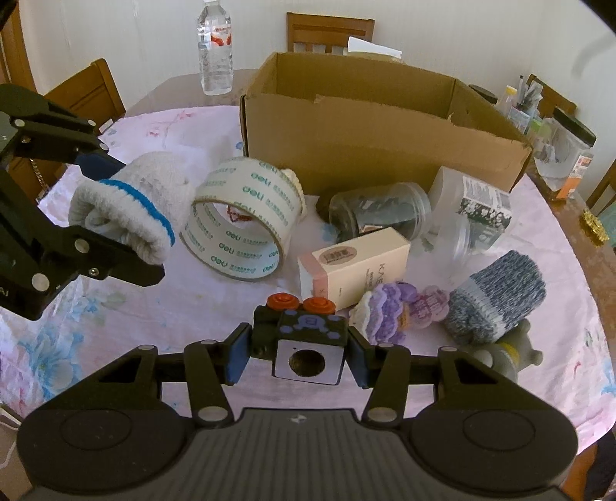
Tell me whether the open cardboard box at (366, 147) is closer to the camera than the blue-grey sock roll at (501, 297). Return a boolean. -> False
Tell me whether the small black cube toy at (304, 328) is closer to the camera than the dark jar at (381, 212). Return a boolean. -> True
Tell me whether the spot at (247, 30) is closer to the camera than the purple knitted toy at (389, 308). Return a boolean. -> False
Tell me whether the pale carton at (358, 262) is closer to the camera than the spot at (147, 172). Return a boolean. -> False
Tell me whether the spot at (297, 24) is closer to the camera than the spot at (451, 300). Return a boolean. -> False
